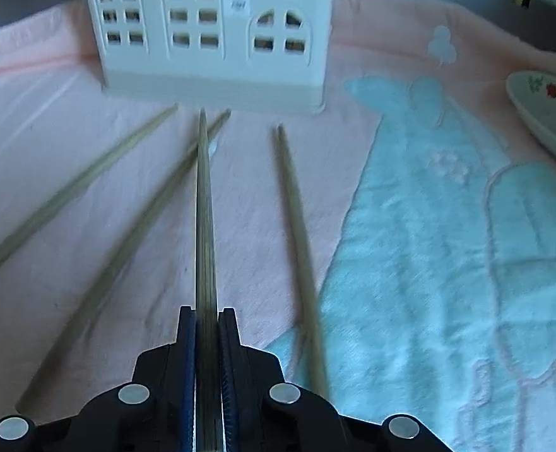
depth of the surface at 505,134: 30 cm
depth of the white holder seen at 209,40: 25 cm
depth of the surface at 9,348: 14 cm
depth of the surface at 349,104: 31 cm
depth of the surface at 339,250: 20 cm
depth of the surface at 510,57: 35 cm
